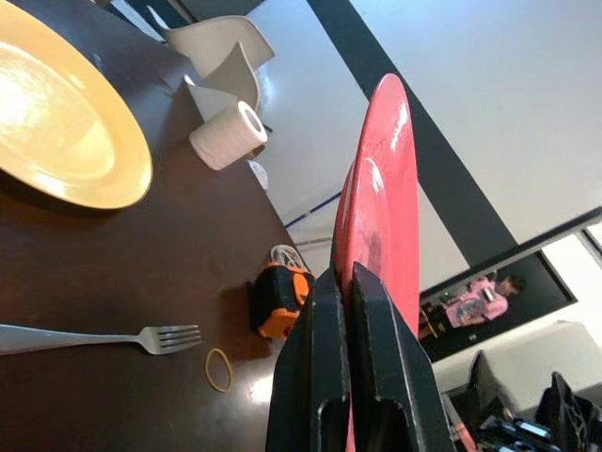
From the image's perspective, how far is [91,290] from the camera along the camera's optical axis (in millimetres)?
285

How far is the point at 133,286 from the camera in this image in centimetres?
32.6

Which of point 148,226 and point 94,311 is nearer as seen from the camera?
point 94,311

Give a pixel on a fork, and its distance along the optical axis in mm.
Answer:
(104, 337), 272 mm

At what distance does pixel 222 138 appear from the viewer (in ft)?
1.92

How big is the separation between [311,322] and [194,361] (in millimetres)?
302

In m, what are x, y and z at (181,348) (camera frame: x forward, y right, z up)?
(0.337, -0.107, -0.111)

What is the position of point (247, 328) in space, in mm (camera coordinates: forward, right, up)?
(462, -66, -126)

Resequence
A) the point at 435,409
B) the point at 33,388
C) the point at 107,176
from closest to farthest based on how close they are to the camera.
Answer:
1. the point at 435,409
2. the point at 33,388
3. the point at 107,176

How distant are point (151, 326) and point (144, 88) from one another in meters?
0.38

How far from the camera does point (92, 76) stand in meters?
0.41

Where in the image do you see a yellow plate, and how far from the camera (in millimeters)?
(62, 127), 345 millimeters

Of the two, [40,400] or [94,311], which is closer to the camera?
[40,400]

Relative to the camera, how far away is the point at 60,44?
1.266 feet

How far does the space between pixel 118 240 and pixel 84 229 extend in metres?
0.03

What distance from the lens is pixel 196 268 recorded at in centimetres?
42.9

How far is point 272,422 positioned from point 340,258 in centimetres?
4.6

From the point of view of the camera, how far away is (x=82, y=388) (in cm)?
24.0

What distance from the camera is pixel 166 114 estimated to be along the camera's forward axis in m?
0.58
